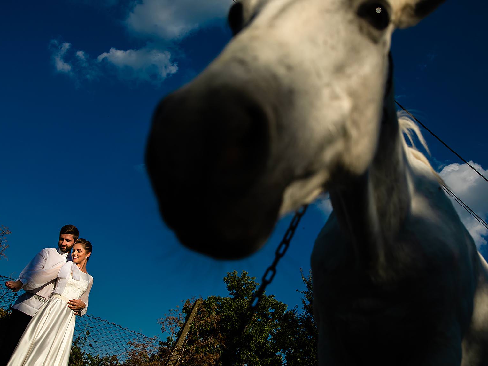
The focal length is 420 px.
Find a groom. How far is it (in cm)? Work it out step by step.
Location: (41, 292)
Edge pixels: (6, 359), (71, 224)
Size in pixels = √((71 − 6)² + (359 − 224)²) = 150 px
True size ≈ 125.0 cm
Depth = focal length × true size ÷ size in pixels = 420 × 125.0 ÷ 150 = 350.0 cm
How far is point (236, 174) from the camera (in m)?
0.73
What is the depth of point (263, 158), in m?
0.75
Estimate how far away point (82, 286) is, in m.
3.84
